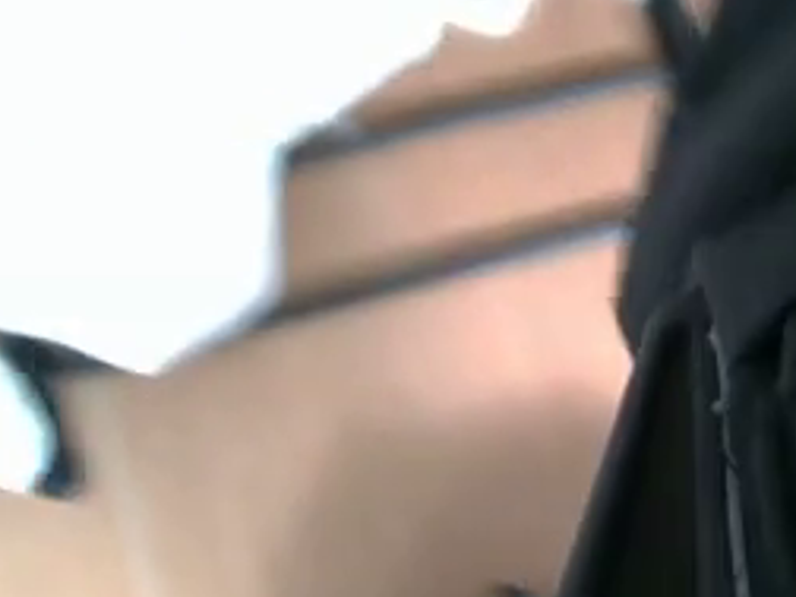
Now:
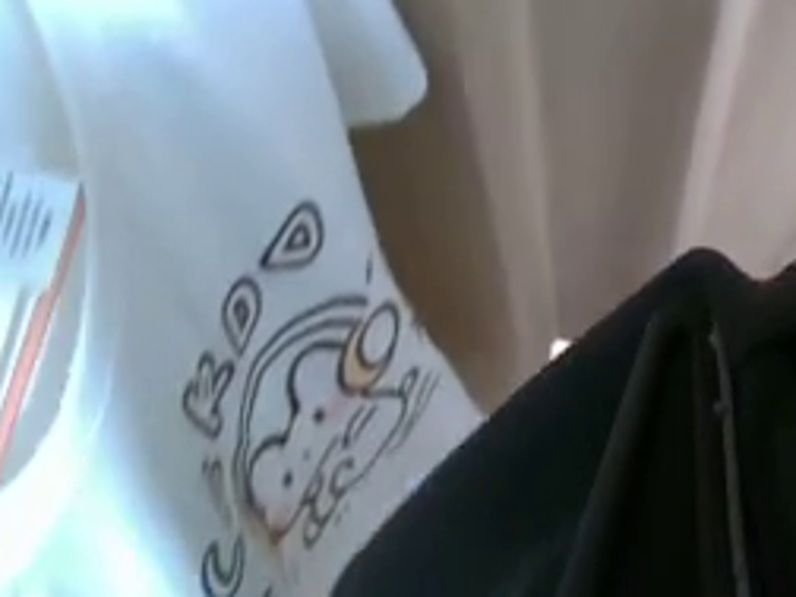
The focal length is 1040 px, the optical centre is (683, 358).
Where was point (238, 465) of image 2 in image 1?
out of view
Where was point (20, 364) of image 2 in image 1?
out of view
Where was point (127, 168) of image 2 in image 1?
out of view
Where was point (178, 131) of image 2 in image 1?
out of view
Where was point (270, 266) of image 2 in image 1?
out of view
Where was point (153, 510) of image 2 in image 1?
out of view
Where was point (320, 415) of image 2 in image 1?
out of view
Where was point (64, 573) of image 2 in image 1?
out of view
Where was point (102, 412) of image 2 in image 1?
out of view
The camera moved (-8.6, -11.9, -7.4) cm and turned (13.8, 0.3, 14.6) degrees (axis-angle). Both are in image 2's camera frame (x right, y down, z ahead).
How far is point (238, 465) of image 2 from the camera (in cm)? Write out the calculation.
Match in image 1: out of view, so can't triangulate
Depth ≈ 45.4 cm
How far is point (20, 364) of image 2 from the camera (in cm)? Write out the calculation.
Match in image 1: out of view, so can't triangulate
Depth ≈ 27.0 cm
